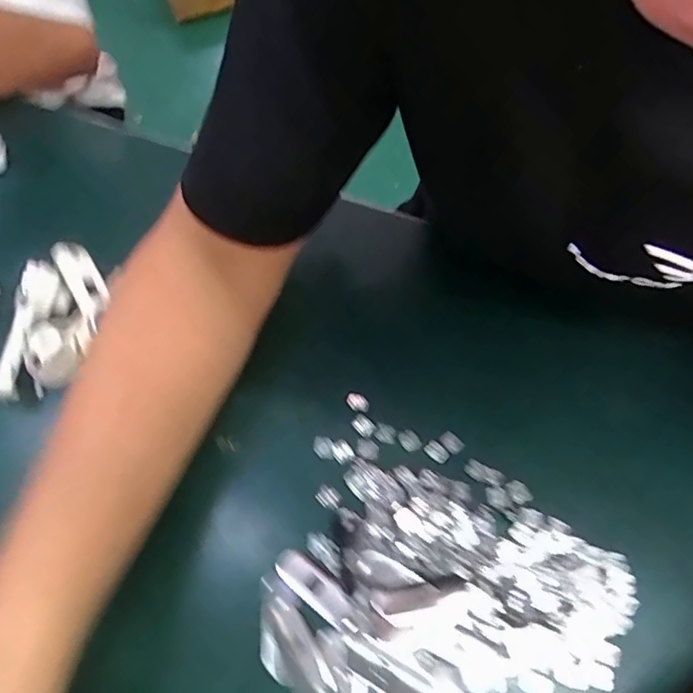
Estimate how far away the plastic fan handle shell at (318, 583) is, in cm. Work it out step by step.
Edge pixels: (280, 554), (349, 616)
Real size: about 5.2 cm
Size in the image = sqrt((349 - 280)^2 + (616 - 554)^2) = 93 px
Focal length: about 530 px
Depth = focal length * real size / size in the image = 530 * 5.2 / 93 = 29.6 cm
